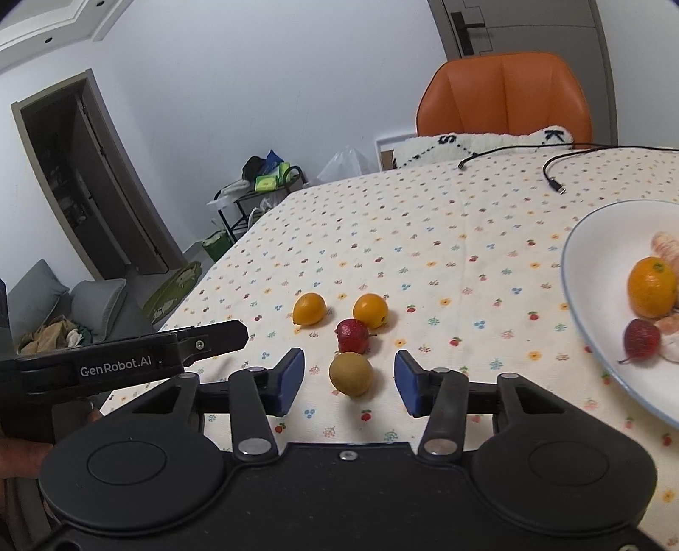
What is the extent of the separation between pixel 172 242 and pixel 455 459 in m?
2.916

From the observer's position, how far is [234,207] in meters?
1.976

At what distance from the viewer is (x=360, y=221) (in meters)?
0.378

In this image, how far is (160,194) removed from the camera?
7.554ft

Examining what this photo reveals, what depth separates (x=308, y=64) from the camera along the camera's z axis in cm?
143.6

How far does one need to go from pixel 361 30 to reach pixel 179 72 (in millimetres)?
1280

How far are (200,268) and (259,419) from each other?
2.604 meters

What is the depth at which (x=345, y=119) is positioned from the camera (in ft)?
5.275

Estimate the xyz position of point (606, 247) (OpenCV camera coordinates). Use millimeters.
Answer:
(186, -24, 172)

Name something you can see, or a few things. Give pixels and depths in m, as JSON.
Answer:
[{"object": "greenish-brown fruit", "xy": [351, 374], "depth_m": 0.177}, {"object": "cream tablecloth", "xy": [425, 237], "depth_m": 0.301}]

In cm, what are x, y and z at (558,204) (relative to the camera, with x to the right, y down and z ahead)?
(21.5, -7.7, 26.8)

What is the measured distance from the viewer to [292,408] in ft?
0.632

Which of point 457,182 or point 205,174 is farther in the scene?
point 205,174

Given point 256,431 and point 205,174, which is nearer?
point 256,431

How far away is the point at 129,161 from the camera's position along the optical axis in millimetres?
2025

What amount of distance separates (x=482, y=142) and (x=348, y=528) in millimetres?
794

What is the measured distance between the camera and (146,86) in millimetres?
1697

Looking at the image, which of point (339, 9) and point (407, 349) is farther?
point (339, 9)
